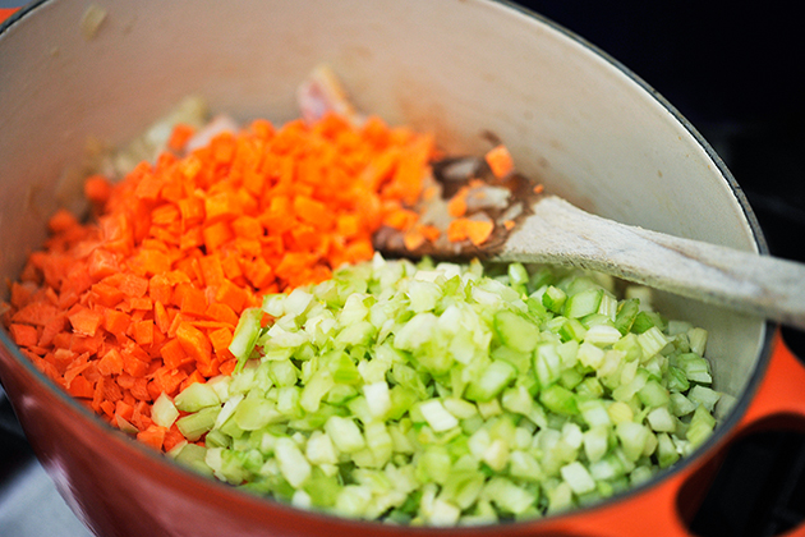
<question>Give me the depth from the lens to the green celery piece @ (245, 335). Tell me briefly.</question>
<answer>Maybe 27.6 cm.</answer>
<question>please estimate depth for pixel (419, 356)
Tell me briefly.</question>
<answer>Around 24.9 cm.</answer>
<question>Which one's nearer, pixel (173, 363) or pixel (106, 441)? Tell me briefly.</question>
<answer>Closer: pixel (106, 441)</answer>
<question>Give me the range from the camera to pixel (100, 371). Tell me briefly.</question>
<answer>Close to 27.3 cm.</answer>
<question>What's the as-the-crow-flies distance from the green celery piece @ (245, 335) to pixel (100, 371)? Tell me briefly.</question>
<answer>Best guess: 4.7 cm.</answer>
